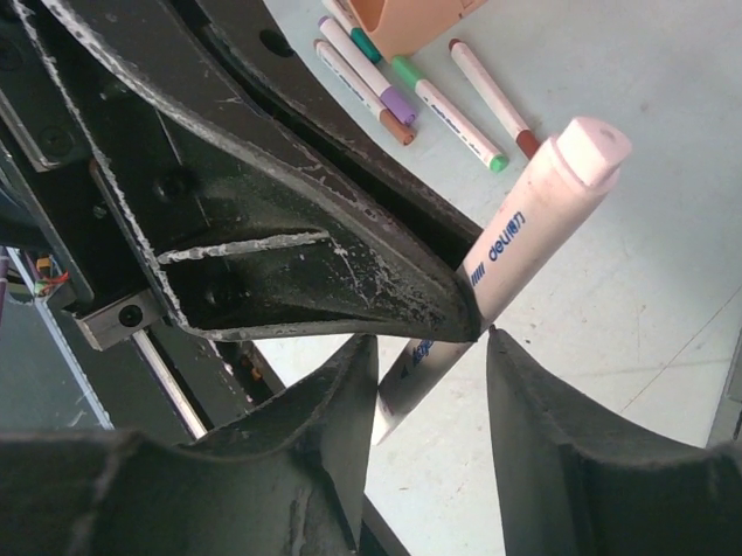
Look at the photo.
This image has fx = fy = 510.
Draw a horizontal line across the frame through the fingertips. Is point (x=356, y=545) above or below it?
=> In the frame, point (x=356, y=545) is below the fingertips.
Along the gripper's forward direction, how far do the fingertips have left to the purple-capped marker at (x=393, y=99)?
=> Still 10.2 in.
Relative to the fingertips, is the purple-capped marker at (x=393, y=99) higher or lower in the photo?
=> In the photo, the purple-capped marker at (x=393, y=99) appears higher than the fingertips.
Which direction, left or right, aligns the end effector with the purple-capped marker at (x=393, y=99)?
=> That's left.
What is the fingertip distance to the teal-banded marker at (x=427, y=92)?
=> About 10.5 in from the teal-banded marker at (x=427, y=92).
